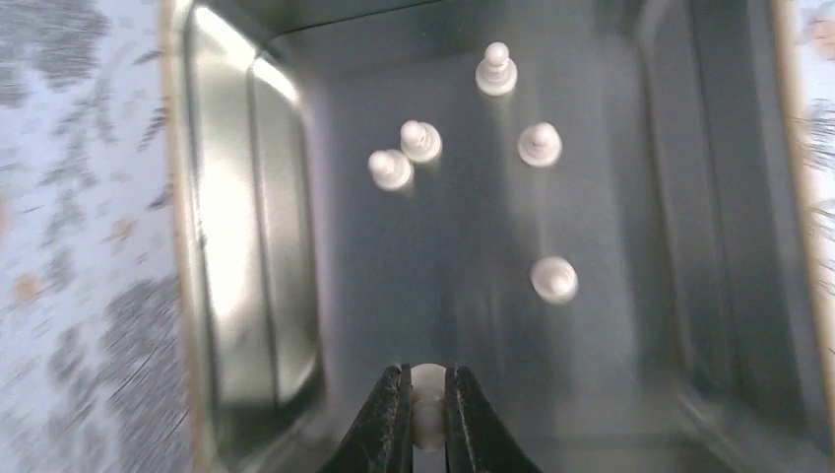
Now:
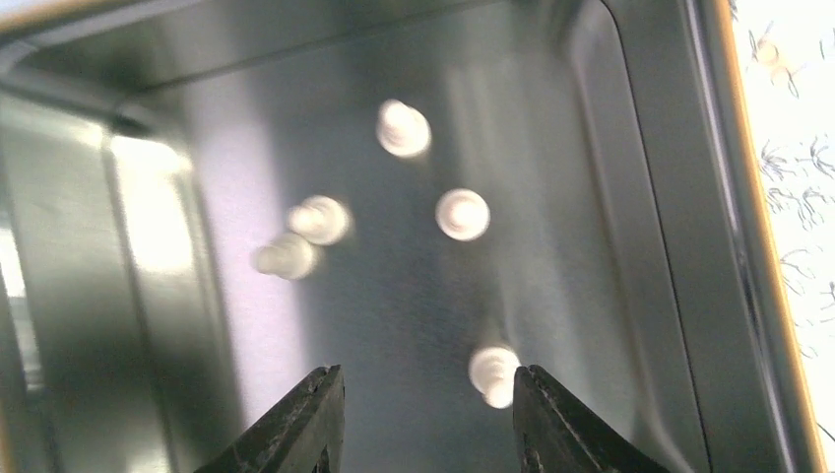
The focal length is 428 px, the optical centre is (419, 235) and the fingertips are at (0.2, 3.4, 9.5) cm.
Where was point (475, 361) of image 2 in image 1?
[537, 269]
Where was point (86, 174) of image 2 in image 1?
[235, 92]
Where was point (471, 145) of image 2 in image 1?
[549, 90]
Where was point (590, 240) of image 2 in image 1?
[643, 176]
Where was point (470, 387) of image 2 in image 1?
[531, 290]
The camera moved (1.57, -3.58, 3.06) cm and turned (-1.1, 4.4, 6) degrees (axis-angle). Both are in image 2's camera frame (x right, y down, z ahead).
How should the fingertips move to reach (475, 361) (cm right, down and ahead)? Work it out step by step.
Match in image 1: (537, 269)
Lens distortion: small
Without the rotation = (537, 269) rotated by (1.1, -4.4, -6) degrees = (505, 250)
Parallax in y = 250 - 361 = -111 px
Pixels from centre = 250 - 235 = 15 px
Depth = (focal length * move down - pixels from centre * move ahead) / parallax = (428 * (-3.58) - 15 * 3.06) / (-111) = (-1532.24 - 45.9) / (-111) = -1578.14 / (-111) = 14.2 cm
Right of the camera = (x - centre x) * depth / focal length = (475 - 419) * 14.2 / 428 = 1.9 cm
Down from the camera = (y - centre y) * depth / focal length = (361 - 235) * 14.2 / 428 = 4.2 cm
Offset = (right, down, depth) - fingertips = (1.9, 4.2, 14.2) - (0.2, 3.4, 9.5) = (1.7, 0.8, 4.7) cm
Would closing now pinch that exact spot? no
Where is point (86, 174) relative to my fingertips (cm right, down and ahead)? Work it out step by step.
Match in image 1: (235, 92)
Lens distortion: small
Without the rotation = (235, 92) rotated by (1.1, -4.4, -6) degrees = (178, 100)
Parallax in x = 178 - 86 = 92 px
Pixels from centre = 178 - 419 = -241 px
Depth = (focal length * move right - pixels from centre * move ahead) / parallax = (428 * 1.57 - (-241) * 3.06) / 92 = (671.96 - (-737.46)) / 92 = 1409.42 / 92 = 15.3 cm
Right of the camera: about -12.1 cm
Down from the camera: about -2.2 cm
Offset = (right, down, depth) - fingertips = (-12.1, -2.2, 15.3) - (0.2, 3.4, 9.5) = (-12.3, -5.6, 5.8) cm
Would closing now pinch that exact spot? no
